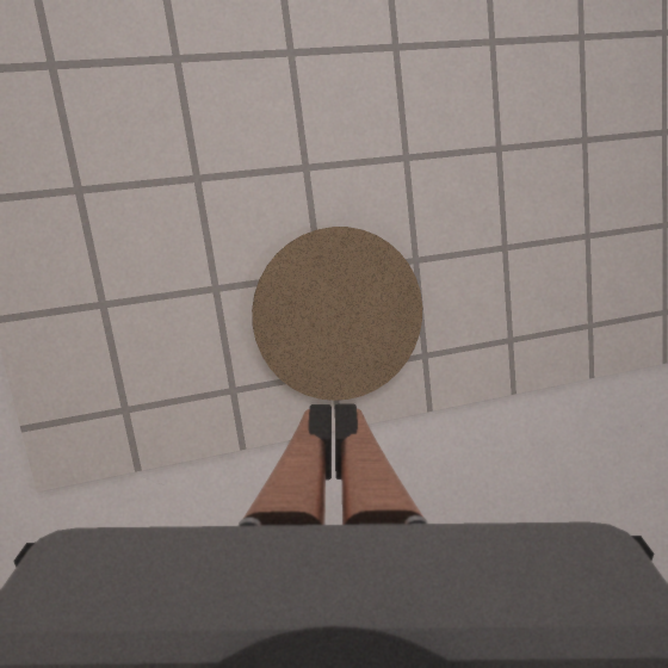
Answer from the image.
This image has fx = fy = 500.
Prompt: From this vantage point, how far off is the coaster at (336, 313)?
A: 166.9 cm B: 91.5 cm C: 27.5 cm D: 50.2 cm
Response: C

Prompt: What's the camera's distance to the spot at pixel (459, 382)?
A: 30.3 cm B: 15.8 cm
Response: A

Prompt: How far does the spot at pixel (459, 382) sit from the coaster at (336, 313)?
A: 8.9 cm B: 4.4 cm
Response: A

